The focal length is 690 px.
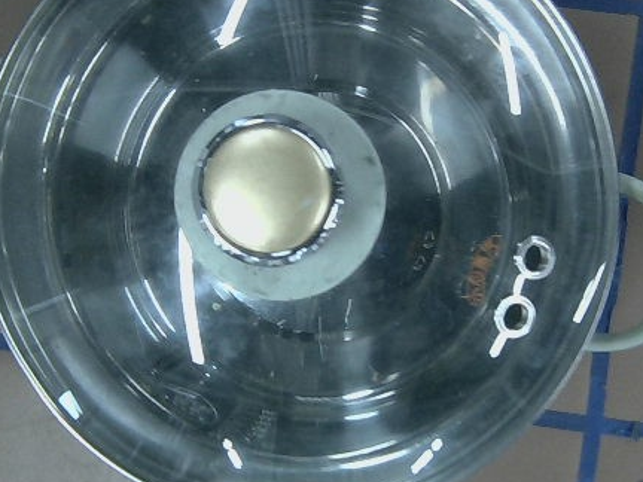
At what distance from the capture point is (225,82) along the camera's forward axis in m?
0.348

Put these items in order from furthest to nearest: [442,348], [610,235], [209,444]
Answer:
[442,348], [209,444], [610,235]

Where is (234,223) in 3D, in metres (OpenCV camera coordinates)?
(-0.025, -0.005, 0.203)

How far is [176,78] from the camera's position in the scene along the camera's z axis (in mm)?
332

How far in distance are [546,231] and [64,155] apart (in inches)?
7.85

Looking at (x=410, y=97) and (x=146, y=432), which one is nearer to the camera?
(x=146, y=432)

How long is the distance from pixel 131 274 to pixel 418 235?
137mm

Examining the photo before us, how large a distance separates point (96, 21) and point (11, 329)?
0.123 meters

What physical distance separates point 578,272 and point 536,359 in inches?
1.44

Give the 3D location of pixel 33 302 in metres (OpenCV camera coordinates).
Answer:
(-0.112, 0.024, 0.278)

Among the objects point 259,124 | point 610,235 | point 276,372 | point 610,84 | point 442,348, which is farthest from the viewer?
point 610,84

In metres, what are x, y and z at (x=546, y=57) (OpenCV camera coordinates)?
(0.085, -0.070, 0.258)

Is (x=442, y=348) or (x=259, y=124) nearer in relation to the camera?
(x=259, y=124)

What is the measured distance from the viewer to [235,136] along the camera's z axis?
0.205 meters

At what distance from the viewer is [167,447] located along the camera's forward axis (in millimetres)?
272

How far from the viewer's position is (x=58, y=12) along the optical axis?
27.1 centimetres

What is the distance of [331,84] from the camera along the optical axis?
350 mm

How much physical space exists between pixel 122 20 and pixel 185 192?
0.098 metres

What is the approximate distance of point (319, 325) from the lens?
0.342 metres

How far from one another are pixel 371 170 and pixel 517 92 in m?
0.088

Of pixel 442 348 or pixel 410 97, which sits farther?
pixel 410 97

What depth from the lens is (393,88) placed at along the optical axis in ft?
1.109

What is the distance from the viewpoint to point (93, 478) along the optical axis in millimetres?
408
